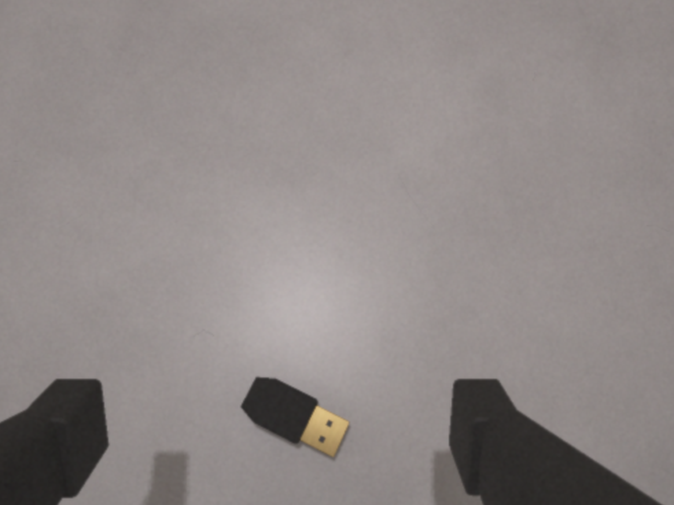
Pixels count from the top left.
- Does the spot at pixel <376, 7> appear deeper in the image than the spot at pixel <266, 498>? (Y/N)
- Y
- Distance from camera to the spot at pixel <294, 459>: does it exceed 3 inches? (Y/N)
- Y
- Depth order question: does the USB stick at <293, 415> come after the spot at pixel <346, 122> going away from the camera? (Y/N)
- N
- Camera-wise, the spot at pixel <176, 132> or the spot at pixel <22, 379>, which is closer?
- The spot at pixel <22, 379>
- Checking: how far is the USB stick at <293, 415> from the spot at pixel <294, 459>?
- 0.6 inches
